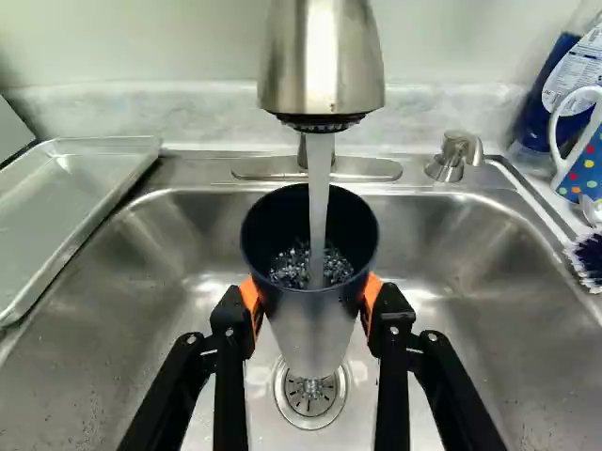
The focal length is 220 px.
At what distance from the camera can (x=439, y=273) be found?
390mm

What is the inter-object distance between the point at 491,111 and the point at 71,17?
0.64m

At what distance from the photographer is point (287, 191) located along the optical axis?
135mm

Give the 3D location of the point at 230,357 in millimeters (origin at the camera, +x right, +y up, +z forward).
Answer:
(-38, -60, 109)

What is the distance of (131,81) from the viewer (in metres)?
0.35

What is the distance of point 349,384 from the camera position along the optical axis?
34.9cm

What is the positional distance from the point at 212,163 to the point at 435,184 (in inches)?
13.68

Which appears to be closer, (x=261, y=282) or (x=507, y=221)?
(x=261, y=282)

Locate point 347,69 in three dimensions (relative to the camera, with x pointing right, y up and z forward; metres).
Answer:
(0.013, 0.056, 0.075)

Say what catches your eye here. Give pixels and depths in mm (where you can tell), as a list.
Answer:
- spotted mug (582,160)
- cup (310,328)
- sink (480,310): 338 mm
- drain (310,400): 339 mm
- tap (323,60): 75 mm
- stream (321,201): 118 mm

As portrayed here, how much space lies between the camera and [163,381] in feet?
0.32

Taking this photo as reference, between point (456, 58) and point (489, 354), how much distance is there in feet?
1.42

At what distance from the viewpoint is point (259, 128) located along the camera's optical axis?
381mm

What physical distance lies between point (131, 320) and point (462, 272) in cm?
49.6

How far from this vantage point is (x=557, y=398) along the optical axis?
22.1 cm

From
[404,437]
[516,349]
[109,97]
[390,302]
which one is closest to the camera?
[404,437]

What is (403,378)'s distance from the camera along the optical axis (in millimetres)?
99

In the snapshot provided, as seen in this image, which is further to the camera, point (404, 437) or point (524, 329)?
point (524, 329)
